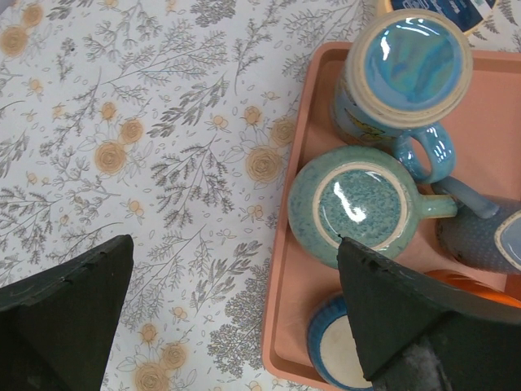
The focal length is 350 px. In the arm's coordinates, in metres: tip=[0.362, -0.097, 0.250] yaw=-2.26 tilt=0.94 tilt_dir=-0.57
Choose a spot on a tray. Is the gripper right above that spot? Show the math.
Tray: at (508, 113)
Going straight down, the gripper lands at: (271, 229)
Offset right in the picture ≈ 0.229 m
Offset up in the picture ≈ 0.112 m
Picture right, in the arm's axes = (cos(yaw), sin(yaw)) = (cos(-2.26), sin(-2.26)) = (-0.636, -0.772)
Picture up, in the arm's axes = (-sin(yaw), cos(yaw)) = (0.772, -0.636)
Move = offset right * picture right + offset up * picture up = 0.229 * (-0.636, -0.772) + 0.112 * (0.772, -0.636) = (-0.059, -0.248) m
Goal = tip + move = (0.362, -0.097) + (-0.059, -0.248) = (0.303, -0.345) m
Length of the move = sqrt((-0.059)^2 + (-0.248)^2) = 0.255 m
Lined up (within 0.02 m)? 0.255 >= 0.02, so no
